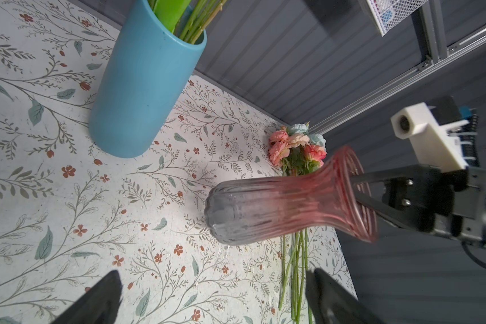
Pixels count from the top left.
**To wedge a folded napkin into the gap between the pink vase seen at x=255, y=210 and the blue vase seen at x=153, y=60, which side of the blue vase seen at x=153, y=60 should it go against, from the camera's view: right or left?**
right

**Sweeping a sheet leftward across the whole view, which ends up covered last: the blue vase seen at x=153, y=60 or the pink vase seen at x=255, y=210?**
the blue vase

